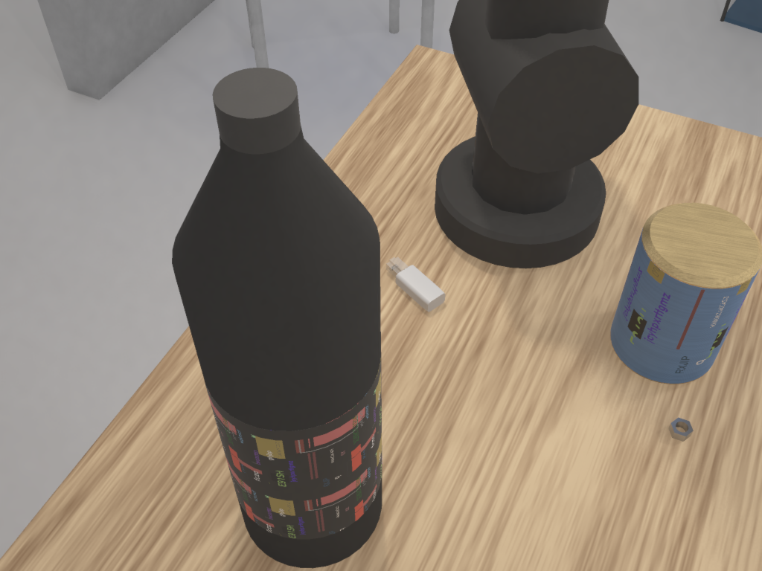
Input: What's the distance to the plug at (416, 284) from the camera position? Measure in centimetres.
Output: 63.9 cm
Input: How much distance separates the camera from the nut at (683, 425)? Measure in centimetres.
Output: 56.7 cm
Input: Estimate how far from the lens the spot at (322, 320) is. Measure in centimetres.
Output: 33.8 cm
Input: Distance of the can at (684, 291) from the lens? Measure in centimetres.
Output: 52.0 cm
Input: How far from the camera would you say the spot at (722, 4) is? Measure in centimetres.
Output: 244.2 cm
Input: How far away does the bottle at (286, 326) sit from the point where this was shot? Measure in centimetres.
Output: 33.4 cm
Input: what depth is the spot at (289, 72) at
Measure in centimetres.
Output: 223.5 cm
